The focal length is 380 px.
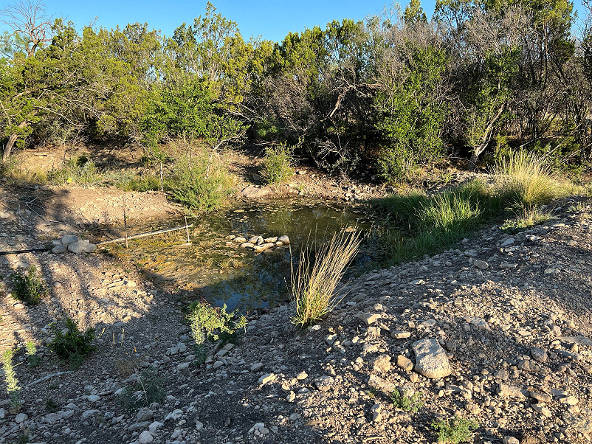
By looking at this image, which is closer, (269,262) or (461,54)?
(269,262)

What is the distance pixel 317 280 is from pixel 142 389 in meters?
1.86

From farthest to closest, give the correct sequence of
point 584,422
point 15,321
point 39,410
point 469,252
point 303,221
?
point 303,221, point 469,252, point 15,321, point 39,410, point 584,422

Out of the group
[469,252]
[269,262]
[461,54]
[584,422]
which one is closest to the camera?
[584,422]

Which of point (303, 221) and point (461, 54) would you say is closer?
point (303, 221)

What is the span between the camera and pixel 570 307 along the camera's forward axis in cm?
343

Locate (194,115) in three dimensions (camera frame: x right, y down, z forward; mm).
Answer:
(-2811, -2954, 10578)

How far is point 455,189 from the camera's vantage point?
345 inches

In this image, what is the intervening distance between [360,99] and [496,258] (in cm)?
920

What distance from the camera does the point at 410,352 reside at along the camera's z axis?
301cm

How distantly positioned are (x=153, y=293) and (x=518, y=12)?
1215 centimetres

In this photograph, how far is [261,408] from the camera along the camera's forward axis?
2711 mm

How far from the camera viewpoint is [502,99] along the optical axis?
11.2 m

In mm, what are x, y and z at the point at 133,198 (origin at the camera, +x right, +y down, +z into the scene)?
(-4490, -665, 10586)

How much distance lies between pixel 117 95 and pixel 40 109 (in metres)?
2.39

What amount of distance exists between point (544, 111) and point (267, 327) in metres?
11.9

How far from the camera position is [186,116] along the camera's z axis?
10539 mm

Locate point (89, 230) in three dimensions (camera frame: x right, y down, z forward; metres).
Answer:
(-4.78, 0.20, 8.85)

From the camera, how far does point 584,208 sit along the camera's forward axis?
19.7 ft

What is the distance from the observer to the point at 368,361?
301cm

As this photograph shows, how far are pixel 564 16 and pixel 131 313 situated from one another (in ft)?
43.7

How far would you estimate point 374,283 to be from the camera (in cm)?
525

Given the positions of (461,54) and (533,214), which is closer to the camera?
(533,214)
